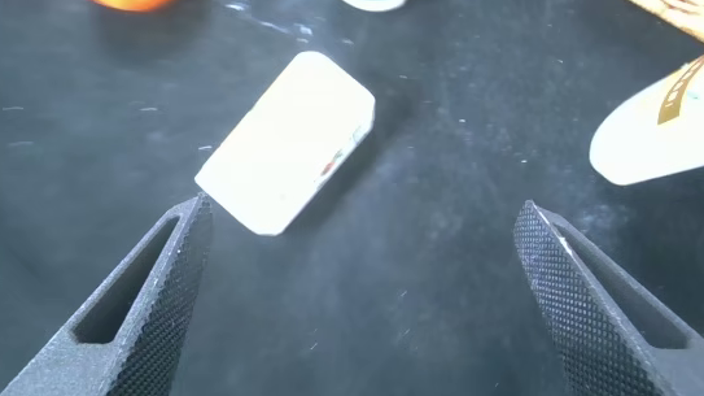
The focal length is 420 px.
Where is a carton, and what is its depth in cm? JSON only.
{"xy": [287, 143], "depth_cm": 19.1}
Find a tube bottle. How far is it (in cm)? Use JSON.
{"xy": [670, 126], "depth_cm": 16.2}
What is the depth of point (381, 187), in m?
0.224
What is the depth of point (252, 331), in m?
0.228
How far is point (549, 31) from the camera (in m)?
0.219
